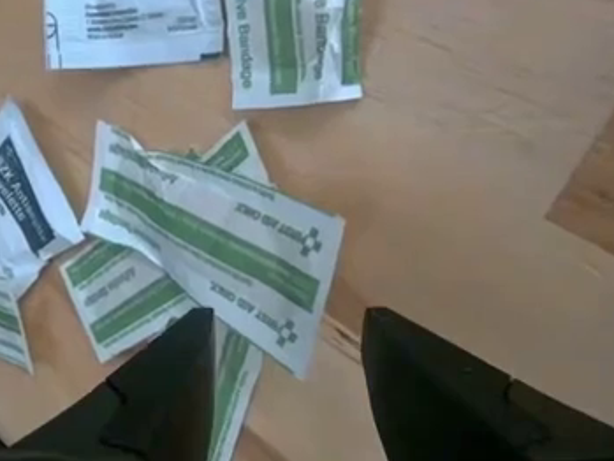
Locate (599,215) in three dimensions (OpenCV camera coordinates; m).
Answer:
(0.050, -0.003, 0.105)

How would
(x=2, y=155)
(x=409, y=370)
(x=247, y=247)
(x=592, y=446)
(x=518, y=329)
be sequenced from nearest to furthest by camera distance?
(x=592, y=446), (x=409, y=370), (x=518, y=329), (x=247, y=247), (x=2, y=155)

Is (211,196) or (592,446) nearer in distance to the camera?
(592,446)

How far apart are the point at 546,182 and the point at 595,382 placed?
3.8cm

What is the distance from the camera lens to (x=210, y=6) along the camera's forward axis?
0.129 metres

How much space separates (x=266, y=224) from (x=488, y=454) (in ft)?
0.264

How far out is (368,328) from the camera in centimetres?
10.2

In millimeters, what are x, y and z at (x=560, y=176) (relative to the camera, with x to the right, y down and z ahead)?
(44, -10, 107)

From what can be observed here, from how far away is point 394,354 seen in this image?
0.089 meters

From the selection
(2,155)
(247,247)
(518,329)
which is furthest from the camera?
(2,155)

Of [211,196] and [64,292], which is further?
[64,292]

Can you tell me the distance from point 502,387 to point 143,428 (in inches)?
1.74

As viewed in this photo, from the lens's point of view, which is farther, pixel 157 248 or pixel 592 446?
pixel 157 248

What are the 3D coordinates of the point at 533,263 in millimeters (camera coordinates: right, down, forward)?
(42, 6, 112)

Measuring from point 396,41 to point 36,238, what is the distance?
0.420 feet

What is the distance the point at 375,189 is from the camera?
123mm

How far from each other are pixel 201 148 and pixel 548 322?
0.086 metres

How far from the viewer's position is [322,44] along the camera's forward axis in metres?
0.119

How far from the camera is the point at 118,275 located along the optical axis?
162 millimetres

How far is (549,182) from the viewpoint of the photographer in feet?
0.353

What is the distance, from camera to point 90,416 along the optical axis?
0.062m

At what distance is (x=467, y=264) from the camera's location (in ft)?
0.384
